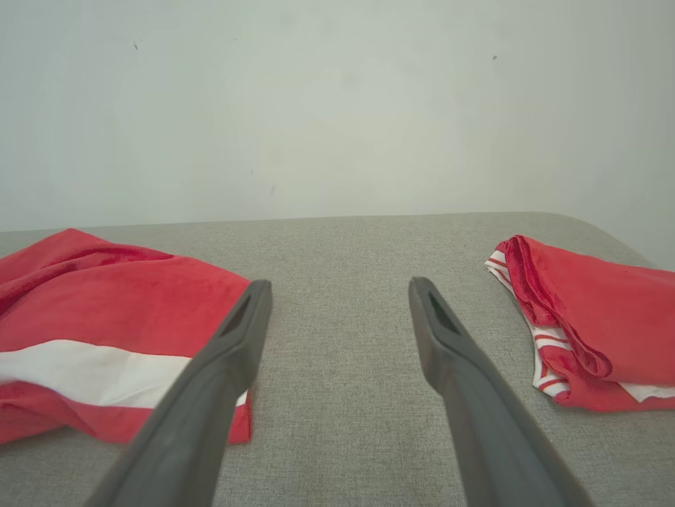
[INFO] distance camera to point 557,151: 59.8 cm
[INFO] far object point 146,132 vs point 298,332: point 146,132
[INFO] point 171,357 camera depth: 22.5 cm
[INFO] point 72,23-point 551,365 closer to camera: point 551,365
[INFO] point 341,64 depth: 57.1 cm
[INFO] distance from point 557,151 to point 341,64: 39.6 cm
